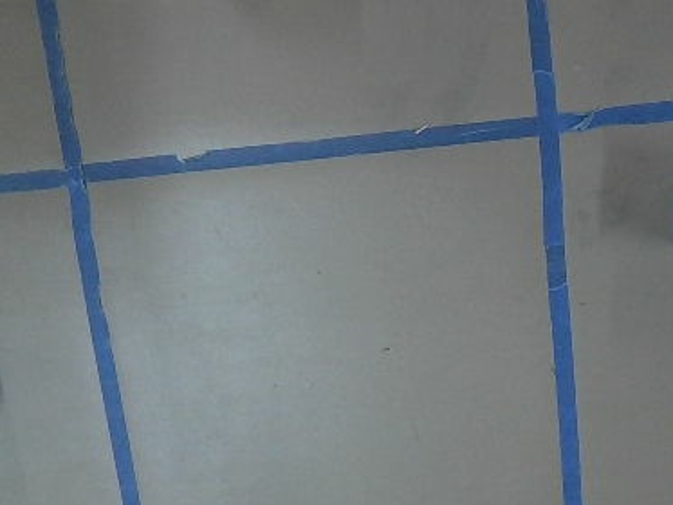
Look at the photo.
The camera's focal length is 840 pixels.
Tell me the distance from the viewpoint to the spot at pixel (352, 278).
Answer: 0.441 meters.
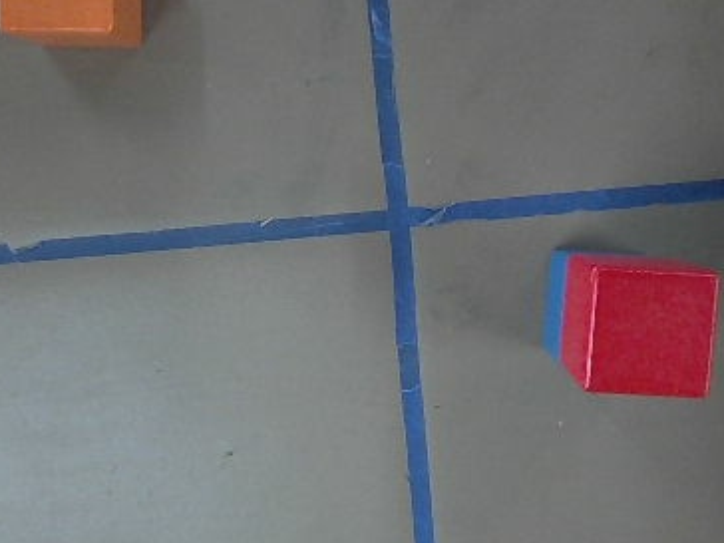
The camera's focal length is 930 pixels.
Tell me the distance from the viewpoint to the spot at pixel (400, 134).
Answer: 0.439 meters.
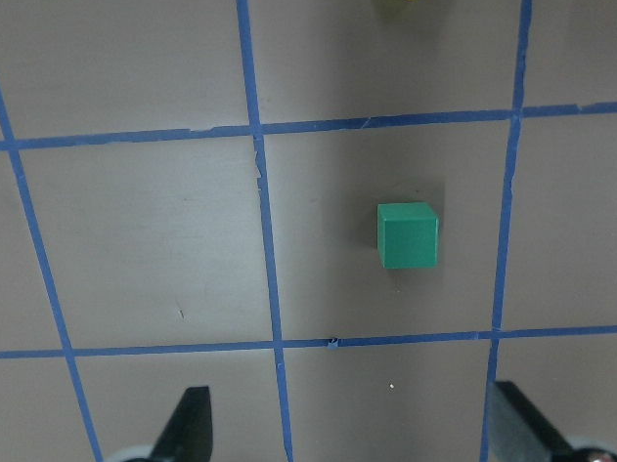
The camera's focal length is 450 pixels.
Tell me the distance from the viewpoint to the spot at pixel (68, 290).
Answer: 0.493 meters.
